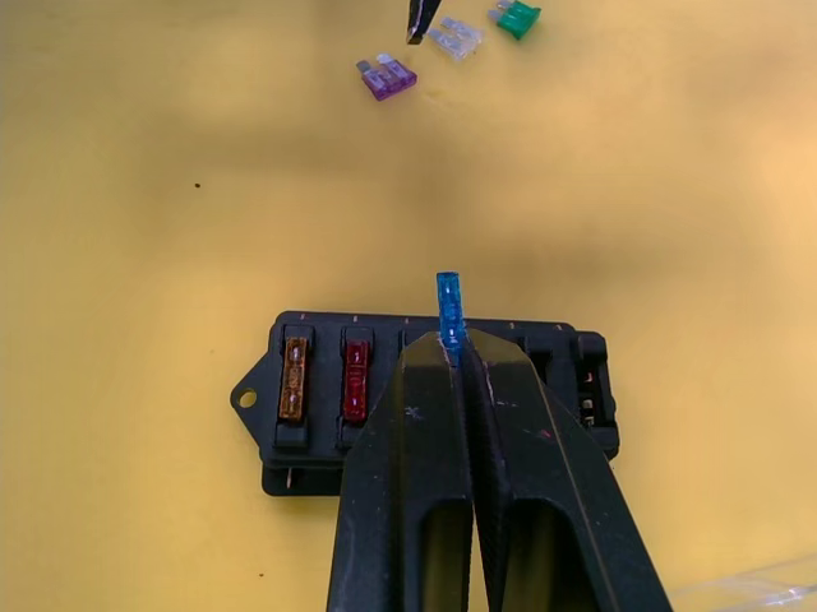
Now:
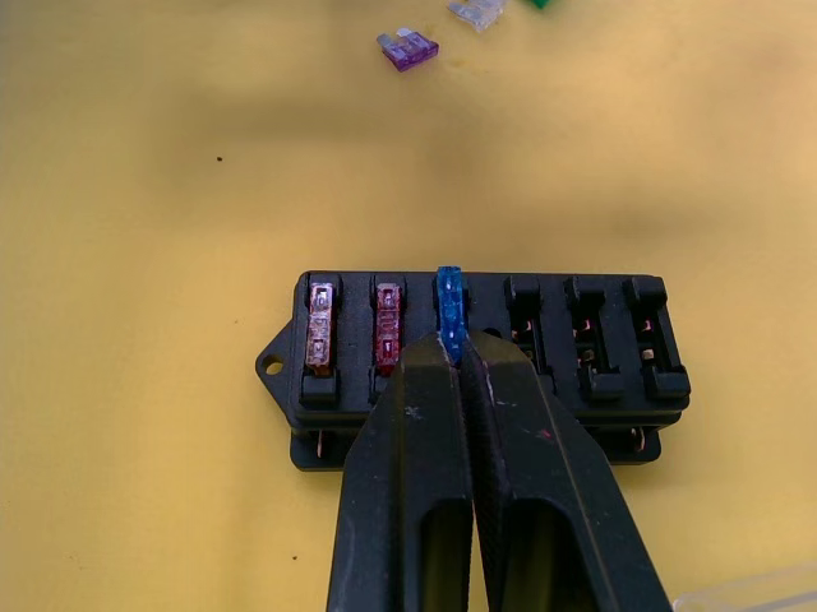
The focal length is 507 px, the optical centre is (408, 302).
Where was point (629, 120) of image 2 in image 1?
[594, 160]
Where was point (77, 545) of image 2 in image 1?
[60, 564]
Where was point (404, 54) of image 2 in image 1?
[382, 83]
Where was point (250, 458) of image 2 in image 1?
[224, 484]
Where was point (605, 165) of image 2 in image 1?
[568, 205]
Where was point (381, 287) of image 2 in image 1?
[350, 342]
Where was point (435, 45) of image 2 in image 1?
[414, 75]
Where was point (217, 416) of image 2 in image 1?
[194, 443]
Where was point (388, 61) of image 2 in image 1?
[367, 90]
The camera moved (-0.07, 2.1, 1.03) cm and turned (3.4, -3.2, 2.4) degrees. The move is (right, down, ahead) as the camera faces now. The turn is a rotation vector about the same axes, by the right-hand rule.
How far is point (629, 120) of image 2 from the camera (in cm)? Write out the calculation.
Same point in image 1: (594, 160)
Lens distortion: small
Without the rotation = (594, 160) rotated by (-3.4, 3.2, -2.4) degrees = (618, 181)
Disparity in y = 181 - 120 = 61 px
Pixels from centre = 181 - 302 = -121 px
Depth = (focal length * move down - pixels from centre * move ahead) / disparity = (507 * 2.1 - (-121) * 1.03) / 61 = (1064.7 - (-124.63)) / 61 = 1189.33 / 61 = 19.5 cm
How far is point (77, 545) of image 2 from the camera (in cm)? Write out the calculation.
Same point in image 1: (60, 564)
Lens distortion: small
Without the rotation = (60, 564) rotated by (-3.4, 3.2, -2.4) degrees = (101, 607)
Disparity in y = 607 - 545 = 62 px
Pixels from centre = 607 - 302 = 305 px
Depth = (focal length * move down - pixels from centre * move ahead) / disparity = (507 * 2.1 - 305 * 1.03) / 62 = (1064.7 - 314.15) / 62 = 750.55 / 62 = 12.1 cm
